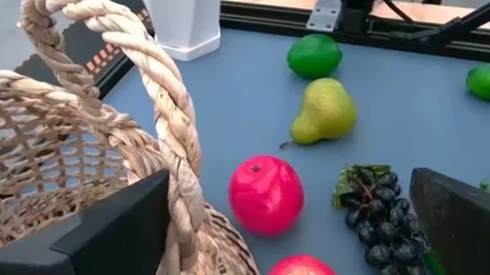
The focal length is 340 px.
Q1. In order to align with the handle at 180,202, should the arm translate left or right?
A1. Left.

